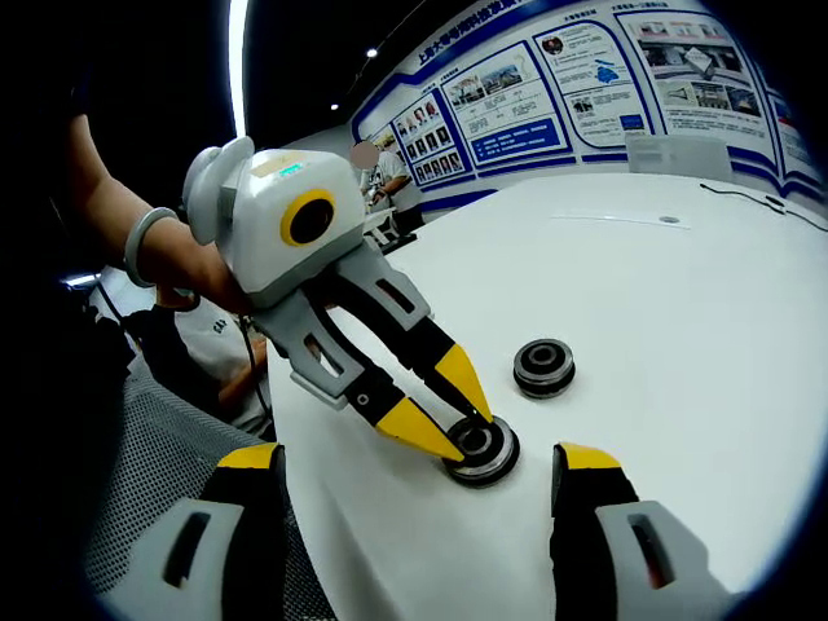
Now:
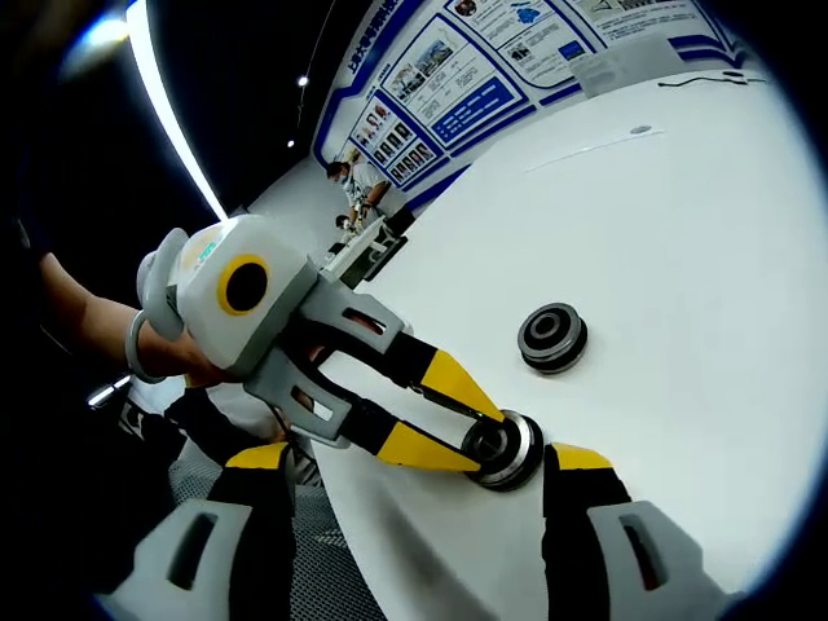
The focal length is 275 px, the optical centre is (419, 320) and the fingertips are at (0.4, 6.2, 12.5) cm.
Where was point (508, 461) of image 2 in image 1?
[488, 459]
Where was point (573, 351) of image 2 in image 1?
[561, 383]
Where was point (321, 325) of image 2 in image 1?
[352, 285]
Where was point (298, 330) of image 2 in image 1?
[326, 283]
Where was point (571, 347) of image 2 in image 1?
[560, 379]
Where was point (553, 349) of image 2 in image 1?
[544, 377]
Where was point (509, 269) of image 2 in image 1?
[515, 298]
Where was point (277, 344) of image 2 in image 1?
[302, 289]
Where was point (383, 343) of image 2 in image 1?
[409, 321]
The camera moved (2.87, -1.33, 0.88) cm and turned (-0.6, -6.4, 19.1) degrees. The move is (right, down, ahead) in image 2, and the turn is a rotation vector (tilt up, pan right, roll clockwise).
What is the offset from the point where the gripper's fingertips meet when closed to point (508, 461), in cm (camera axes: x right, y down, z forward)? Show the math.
In image 1: (488, 459)
Lens distortion: large, but it mostly cancels out here
Corrected for the turn = (488, 459) rotated by (0.6, 6.4, -19.1) degrees = (564, 425)
Parallax in x = 564 - 508 = 56 px
Pixels from centre = 564 - 419 = 145 px
Depth = (focal length * move right - pixels from centre * move ahead) / parallax = (275 * 2.87 - 145 * 0.88) / 56 = (789.25 - 127.6) / 56 = 661.65 / 56 = 11.8 cm
Right of the camera ≈ 4.4 cm
Down from the camera ≈ 7.0 cm
From the fingertips = (right, down, depth) - fingertips = (4.4, 7.0, 11.8) - (0.4, 6.2, 12.5) = (4.0, 0.8, -0.7) cm
Would the fingertips close on that exact spot? maybe
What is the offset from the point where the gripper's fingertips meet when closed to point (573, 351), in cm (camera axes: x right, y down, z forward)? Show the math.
In image 1: (561, 383)
Lens distortion: too large to triangulate
Depth ≈ 13.3 cm
Right of the camera ≈ 8.5 cm
Down from the camera ≈ 1.7 cm
From the fingertips = (right, down, depth) - fingertips = (8.5, 1.7, 13.3) - (0.4, 6.2, 12.5) = (8.1, -4.5, 0.8) cm
Would the fingertips close on that exact spot? no
